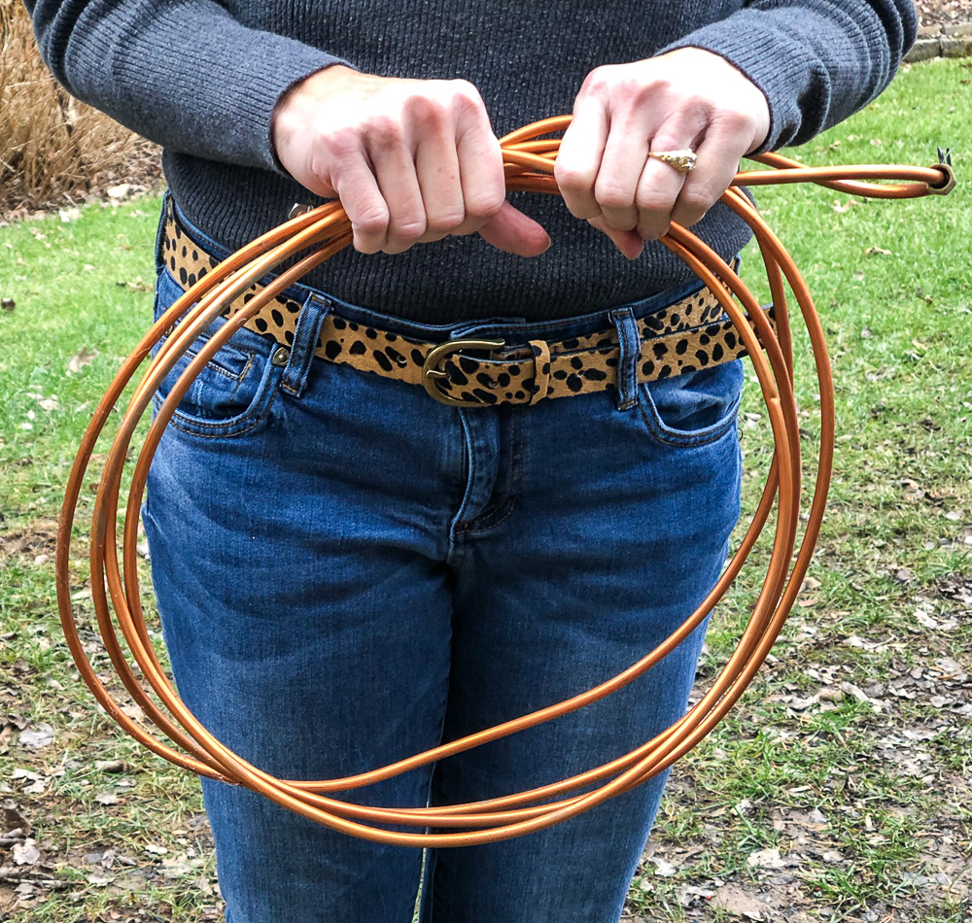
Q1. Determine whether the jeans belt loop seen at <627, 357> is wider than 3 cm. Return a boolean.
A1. False

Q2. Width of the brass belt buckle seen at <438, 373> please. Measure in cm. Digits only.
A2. 4.9

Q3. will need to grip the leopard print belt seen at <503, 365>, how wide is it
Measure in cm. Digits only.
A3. 3.9

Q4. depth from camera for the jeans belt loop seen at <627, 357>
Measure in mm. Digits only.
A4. 1041

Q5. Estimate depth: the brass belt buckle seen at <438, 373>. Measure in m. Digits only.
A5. 1.008

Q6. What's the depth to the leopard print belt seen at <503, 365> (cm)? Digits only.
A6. 101.3

